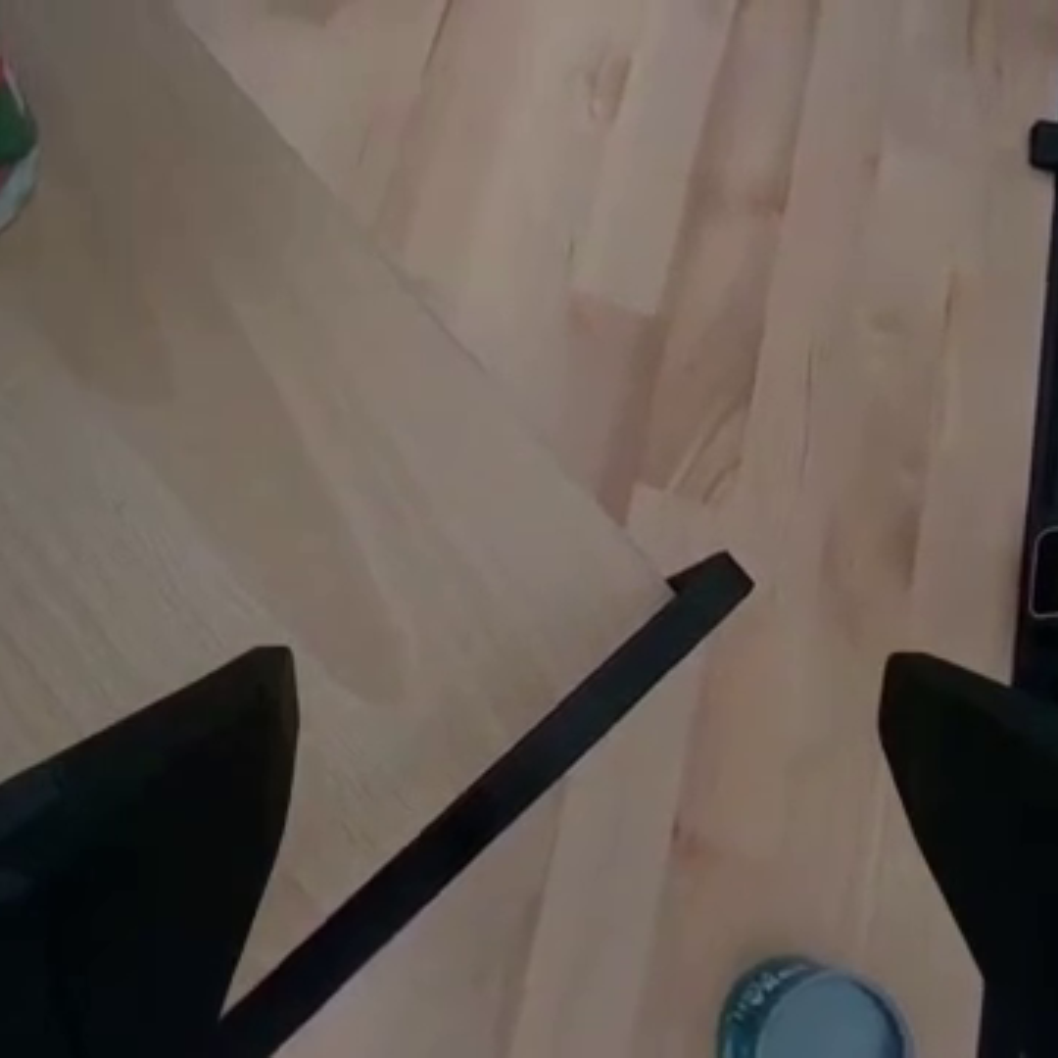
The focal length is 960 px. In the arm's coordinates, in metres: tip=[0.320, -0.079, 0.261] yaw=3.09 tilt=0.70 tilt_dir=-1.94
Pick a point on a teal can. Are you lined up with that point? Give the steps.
Teal can: at (803, 1012)
Spot straight below the gripper: (434, 774)
Offset right in the image: about 0.160 m
Offset up in the image: about -0.075 m
Image right, in the arm's axes = (cos(yaw), sin(yaw)) = (cos(3.09), sin(3.09)) = (-0.999, 0.052)
Image up, in the arm's axes = (-sin(yaw), cos(yaw)) = (-0.052, -0.999)
Move = offset right * image right + offset up * image up = 0.160 * (-0.999, 0.052) + (-0.075) * (-0.052, -0.999) = (-0.156, 0.083) m
New position = tip + move = (0.320, -0.079) + (-0.156, 0.083) = (0.164, 0.004) m
Distance to move = sqrt((-0.156)^2 + 0.083^2) = 0.177 m
Lined up (within 0.02 m)? 0.177 >= 0.02, so no
